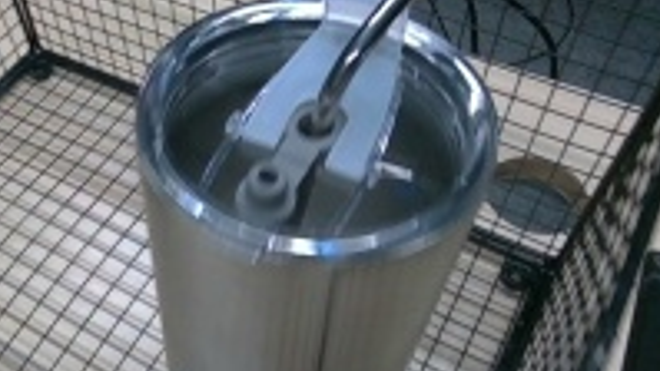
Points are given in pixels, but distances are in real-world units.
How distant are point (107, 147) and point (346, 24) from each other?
23.8cm

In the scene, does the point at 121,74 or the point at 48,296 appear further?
the point at 121,74

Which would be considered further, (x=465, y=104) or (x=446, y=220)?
(x=465, y=104)

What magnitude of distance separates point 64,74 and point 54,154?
6.2 centimetres

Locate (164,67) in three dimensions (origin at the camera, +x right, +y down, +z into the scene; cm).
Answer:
(-4.2, -3.0, 18.0)

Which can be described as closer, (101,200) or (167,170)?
(167,170)

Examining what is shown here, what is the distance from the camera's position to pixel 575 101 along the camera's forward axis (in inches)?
17.02

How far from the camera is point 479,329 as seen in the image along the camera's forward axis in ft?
1.106

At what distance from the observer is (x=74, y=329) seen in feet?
1.045

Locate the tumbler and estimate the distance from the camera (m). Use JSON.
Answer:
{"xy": [310, 256], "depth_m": 0.154}

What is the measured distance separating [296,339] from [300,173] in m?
0.044

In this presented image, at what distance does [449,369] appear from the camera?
0.323m

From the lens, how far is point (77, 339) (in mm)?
316

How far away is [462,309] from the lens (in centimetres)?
34.2

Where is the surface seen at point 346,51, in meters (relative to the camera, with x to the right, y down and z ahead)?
(0.003, -0.032, 0.175)

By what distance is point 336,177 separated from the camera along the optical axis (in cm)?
16.4

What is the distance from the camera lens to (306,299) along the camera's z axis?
0.166 meters

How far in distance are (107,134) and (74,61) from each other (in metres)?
0.060
